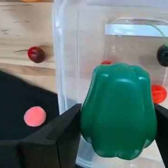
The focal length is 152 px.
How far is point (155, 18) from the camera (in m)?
0.169
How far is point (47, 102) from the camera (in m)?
0.249
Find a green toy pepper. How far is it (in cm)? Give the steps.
Location: (118, 108)
Endpoints: (118, 63), (118, 157)
Apparent span = 157 - 63 = 94 px
True span ≈ 5.3 cm
Distance = focal length × true span / apparent span = 152 × 5.3 / 94 = 8.6 cm
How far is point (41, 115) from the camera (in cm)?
24.6
